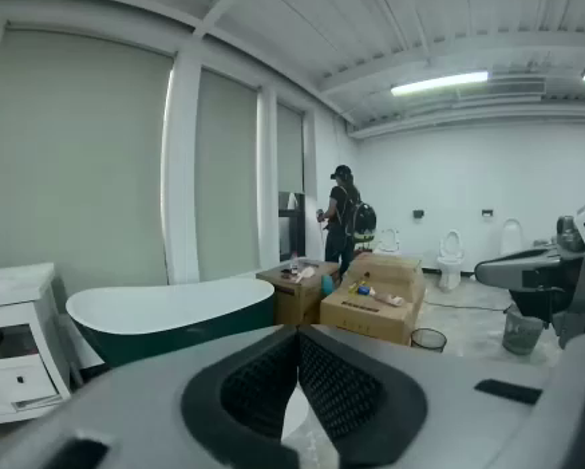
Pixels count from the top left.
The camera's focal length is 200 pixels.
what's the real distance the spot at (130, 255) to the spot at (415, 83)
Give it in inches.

131.1in

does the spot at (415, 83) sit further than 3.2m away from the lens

No

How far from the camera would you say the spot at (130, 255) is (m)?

1.289m

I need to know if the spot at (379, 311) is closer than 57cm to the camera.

No

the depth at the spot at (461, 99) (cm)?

205.8cm

